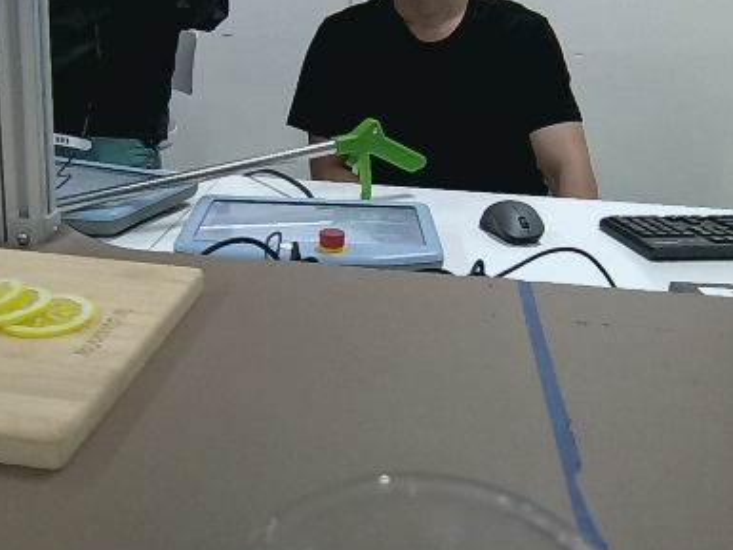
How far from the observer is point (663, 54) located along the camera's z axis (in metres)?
2.49

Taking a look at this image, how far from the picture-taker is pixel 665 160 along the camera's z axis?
8.521 feet

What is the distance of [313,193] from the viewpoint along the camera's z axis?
129.5 cm

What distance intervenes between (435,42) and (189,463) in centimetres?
124.5

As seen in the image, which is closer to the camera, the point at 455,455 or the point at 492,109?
the point at 455,455

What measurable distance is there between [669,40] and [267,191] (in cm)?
167.5

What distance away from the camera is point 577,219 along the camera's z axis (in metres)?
1.26

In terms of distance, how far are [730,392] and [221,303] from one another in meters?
0.32

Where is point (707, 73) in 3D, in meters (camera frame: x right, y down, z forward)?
(0.960, -0.570, 2.499)

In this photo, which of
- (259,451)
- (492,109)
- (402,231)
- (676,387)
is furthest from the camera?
(492,109)

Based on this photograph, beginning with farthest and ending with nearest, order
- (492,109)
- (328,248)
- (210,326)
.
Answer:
1. (492,109)
2. (328,248)
3. (210,326)

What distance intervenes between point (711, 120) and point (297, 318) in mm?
2261

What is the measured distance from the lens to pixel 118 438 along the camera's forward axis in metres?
0.43

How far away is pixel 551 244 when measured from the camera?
113.0cm

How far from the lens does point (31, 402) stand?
0.43m

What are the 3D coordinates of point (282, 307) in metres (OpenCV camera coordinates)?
(-0.057, 0.022, 0.603)

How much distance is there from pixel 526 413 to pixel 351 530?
0.825 ft

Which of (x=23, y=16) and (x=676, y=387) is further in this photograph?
(x=23, y=16)

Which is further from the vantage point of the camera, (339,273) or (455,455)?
(339,273)

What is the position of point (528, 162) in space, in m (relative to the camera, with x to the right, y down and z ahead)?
(0.290, -0.202, 1.585)

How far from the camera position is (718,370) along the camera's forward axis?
21.95 inches

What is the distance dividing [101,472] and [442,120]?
1234 millimetres

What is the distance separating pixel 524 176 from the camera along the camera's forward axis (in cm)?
159.3
